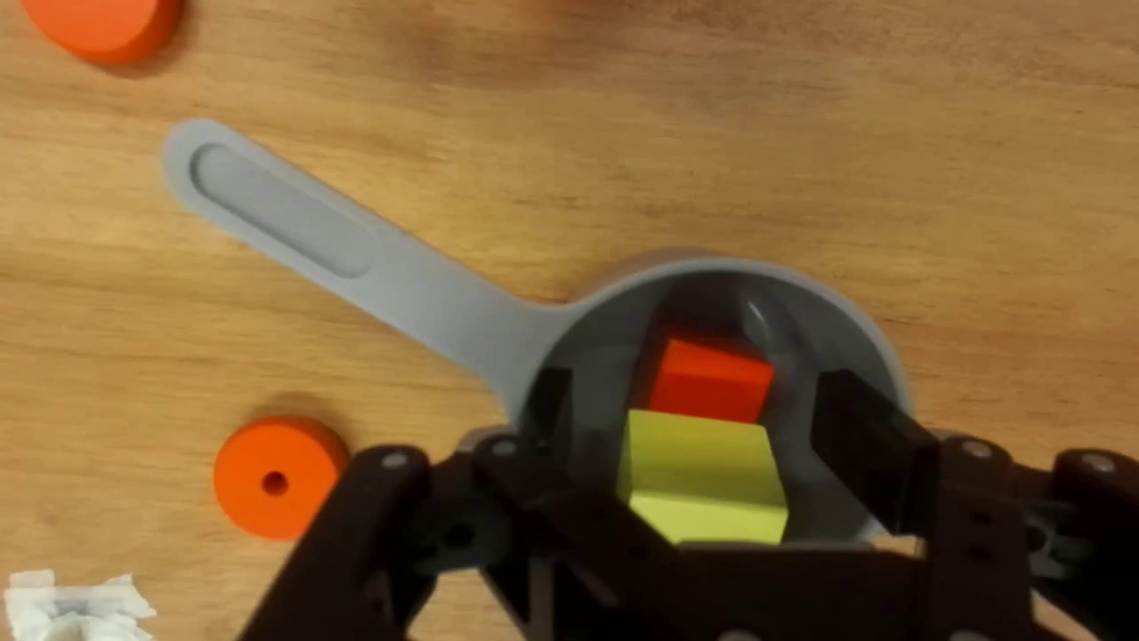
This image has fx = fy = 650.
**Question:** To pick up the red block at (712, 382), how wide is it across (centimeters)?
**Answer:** 1.9 cm

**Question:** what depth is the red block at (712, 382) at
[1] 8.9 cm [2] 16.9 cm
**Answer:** 2

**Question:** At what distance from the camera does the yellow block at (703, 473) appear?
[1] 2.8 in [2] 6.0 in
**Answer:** 2

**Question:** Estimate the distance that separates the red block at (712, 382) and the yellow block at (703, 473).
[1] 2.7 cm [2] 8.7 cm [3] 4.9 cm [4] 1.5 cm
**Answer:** 1

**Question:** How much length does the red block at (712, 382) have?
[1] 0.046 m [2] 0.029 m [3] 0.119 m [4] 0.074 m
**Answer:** 2

